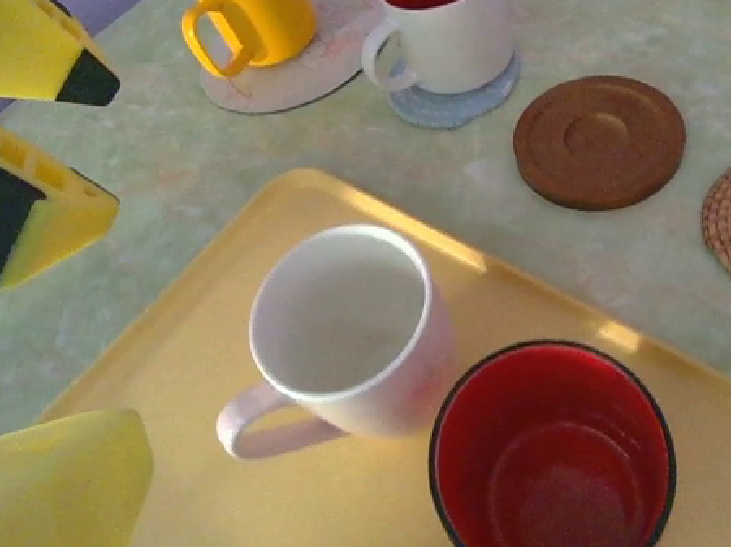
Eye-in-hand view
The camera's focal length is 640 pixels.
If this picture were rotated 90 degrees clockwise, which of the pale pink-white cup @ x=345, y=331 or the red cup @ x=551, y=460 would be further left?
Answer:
the red cup
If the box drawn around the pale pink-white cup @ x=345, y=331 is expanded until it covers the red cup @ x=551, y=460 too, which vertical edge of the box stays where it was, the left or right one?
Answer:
left
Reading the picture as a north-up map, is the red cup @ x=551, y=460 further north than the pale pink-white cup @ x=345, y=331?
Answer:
no
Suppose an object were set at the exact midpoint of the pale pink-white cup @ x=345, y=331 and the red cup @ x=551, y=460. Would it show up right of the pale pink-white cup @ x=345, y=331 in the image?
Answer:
yes
